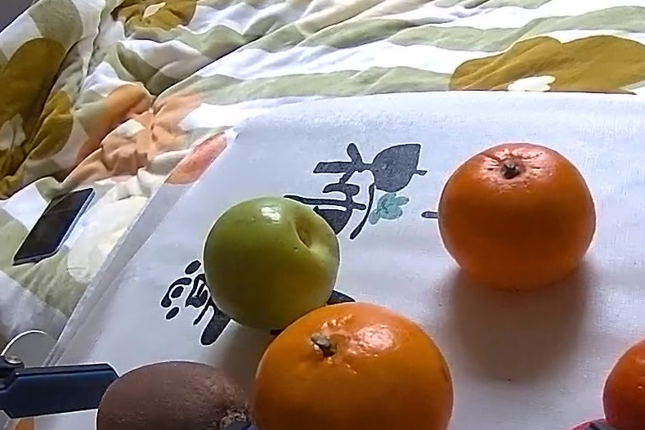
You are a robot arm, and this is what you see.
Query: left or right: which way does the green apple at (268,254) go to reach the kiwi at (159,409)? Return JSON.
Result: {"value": "left"}
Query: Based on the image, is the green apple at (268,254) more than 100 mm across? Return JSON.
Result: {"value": false}
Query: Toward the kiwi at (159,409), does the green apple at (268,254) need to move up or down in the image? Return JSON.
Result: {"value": "down"}
